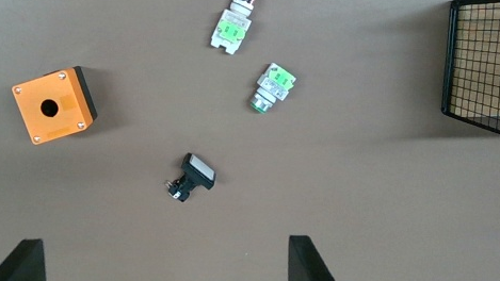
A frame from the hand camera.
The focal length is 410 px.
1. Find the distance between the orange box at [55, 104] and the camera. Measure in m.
0.51
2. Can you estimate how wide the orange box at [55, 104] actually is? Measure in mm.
86
